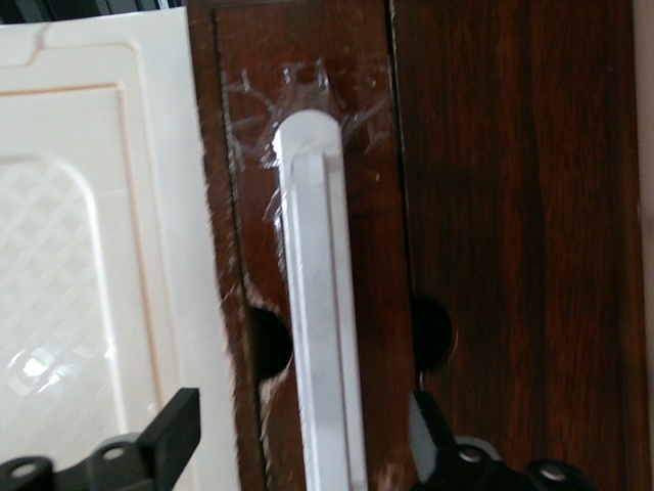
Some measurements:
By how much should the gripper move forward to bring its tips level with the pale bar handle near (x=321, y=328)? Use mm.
19

